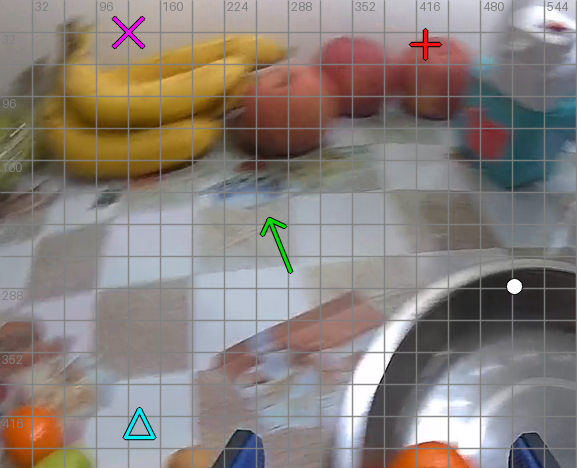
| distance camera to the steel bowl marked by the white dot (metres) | 0.210 |
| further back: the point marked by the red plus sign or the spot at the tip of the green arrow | point marked by the red plus sign |
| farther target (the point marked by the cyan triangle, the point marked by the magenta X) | point marked by the magenta X |
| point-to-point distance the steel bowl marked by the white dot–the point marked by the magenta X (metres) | 0.408 |
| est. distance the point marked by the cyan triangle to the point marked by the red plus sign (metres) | 0.367 |
